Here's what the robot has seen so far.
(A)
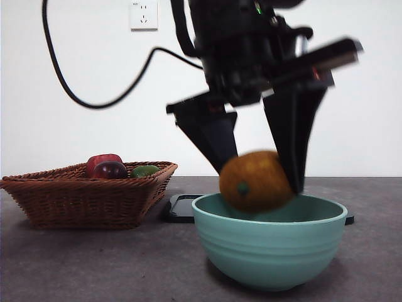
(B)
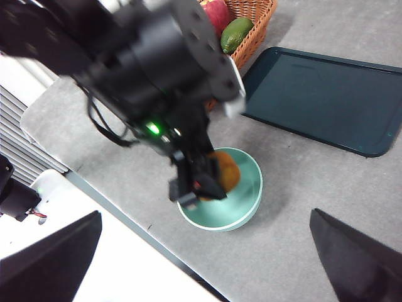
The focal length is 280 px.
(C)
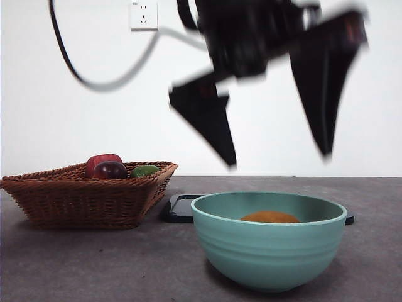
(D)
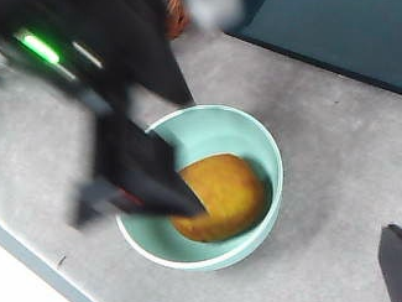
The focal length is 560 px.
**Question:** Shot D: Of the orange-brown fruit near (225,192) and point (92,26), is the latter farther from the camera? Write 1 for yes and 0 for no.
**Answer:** 0

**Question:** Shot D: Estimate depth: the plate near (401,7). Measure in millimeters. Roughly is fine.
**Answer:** Approximately 457 mm.

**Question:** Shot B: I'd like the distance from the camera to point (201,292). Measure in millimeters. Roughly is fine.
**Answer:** Approximately 366 mm.

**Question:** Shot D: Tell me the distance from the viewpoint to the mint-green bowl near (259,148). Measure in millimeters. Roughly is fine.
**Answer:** Approximately 403 mm.

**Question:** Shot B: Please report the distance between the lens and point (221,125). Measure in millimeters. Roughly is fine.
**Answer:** Approximately 500 mm.

